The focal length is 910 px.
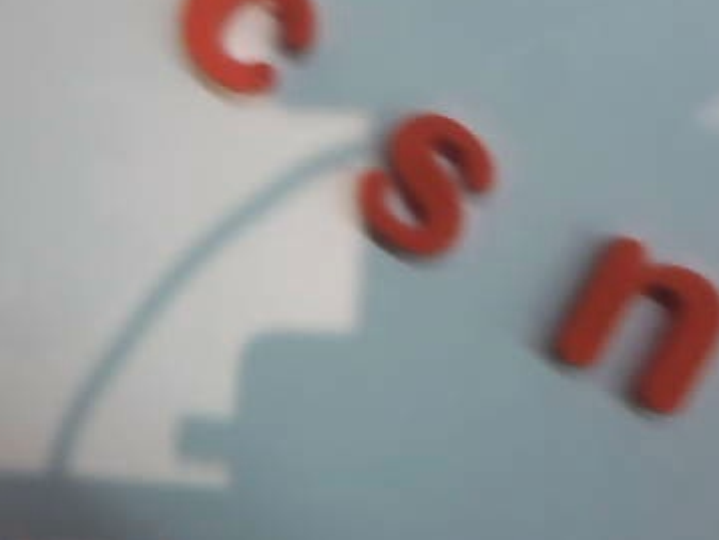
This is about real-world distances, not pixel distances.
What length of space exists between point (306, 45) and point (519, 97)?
0.038 metres

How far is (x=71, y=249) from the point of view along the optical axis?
0.169m

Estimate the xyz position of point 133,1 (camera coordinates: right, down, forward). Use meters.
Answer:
(-0.041, -0.049, 0.163)

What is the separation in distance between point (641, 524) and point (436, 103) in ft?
0.263

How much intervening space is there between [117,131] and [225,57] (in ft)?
0.083

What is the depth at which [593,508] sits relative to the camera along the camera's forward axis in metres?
0.162

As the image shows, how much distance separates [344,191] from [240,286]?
26 millimetres

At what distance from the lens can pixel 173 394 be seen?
0.169 m

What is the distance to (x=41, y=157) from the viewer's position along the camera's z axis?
0.168 meters

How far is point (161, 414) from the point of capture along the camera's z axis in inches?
6.68

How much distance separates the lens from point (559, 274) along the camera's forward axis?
159 millimetres

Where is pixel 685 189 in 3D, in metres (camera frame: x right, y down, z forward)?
(0.054, -0.013, 0.155)

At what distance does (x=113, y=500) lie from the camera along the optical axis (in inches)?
6.78

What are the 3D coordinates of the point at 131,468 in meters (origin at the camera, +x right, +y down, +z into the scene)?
(-0.043, 0.038, 0.171)

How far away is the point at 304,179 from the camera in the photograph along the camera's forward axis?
16.2 centimetres

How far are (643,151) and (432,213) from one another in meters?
0.036

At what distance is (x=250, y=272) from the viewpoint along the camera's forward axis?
165mm

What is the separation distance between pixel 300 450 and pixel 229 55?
0.073m
